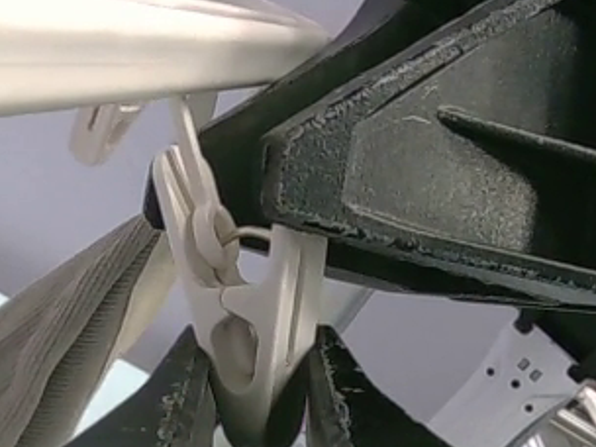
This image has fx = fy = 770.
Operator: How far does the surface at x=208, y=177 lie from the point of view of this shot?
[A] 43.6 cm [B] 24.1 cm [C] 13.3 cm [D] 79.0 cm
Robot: C
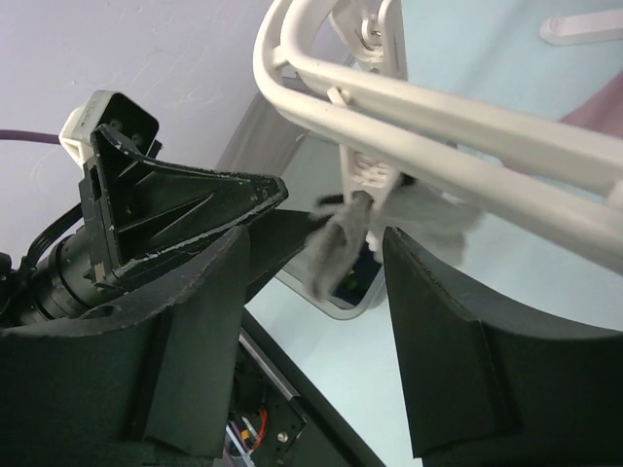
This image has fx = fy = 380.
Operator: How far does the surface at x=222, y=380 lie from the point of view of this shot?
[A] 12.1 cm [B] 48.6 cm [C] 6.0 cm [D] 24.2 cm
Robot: A
